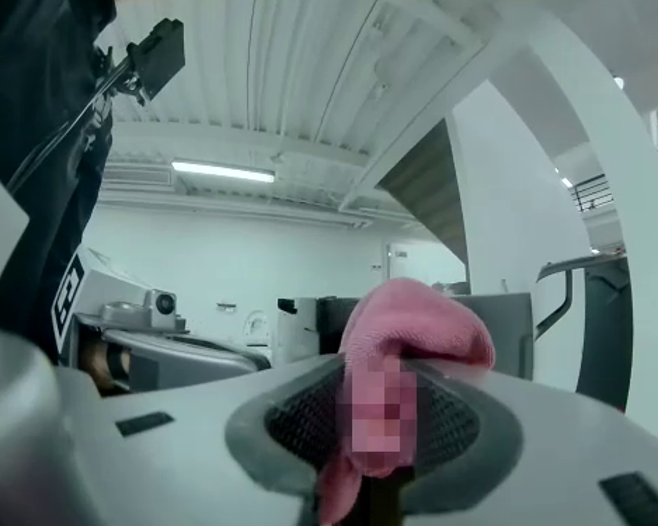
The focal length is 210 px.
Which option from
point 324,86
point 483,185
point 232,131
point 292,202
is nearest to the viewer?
point 483,185

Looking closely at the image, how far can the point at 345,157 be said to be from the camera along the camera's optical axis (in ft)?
7.519

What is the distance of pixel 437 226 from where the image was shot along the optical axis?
2710 millimetres

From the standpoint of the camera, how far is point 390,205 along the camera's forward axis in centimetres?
331.5

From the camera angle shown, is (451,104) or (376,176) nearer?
(451,104)

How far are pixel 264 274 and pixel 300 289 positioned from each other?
0.642m

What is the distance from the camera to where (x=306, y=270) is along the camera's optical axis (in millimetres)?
3656

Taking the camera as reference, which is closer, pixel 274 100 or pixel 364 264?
pixel 274 100

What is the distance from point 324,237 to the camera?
380.4cm

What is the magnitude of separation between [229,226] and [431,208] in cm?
312.6

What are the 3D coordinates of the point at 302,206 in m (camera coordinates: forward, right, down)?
(3.575, -0.466, -0.945)

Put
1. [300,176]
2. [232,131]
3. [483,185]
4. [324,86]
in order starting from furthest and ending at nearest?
[300,176]
[232,131]
[324,86]
[483,185]

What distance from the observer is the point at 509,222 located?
1228 millimetres

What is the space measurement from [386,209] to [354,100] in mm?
2034

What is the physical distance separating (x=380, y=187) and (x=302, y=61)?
180.5 cm

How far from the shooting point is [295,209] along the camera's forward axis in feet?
10.894

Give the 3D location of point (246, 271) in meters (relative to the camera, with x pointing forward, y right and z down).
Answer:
(3.424, -1.334, 0.140)

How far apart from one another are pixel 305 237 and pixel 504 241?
9.984ft

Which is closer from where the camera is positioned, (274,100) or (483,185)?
(483,185)

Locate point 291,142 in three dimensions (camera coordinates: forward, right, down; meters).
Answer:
(2.151, -0.451, -1.302)

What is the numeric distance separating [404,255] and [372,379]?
432.3 cm

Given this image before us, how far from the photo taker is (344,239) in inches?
153.00

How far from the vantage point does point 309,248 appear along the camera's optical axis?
3711 millimetres
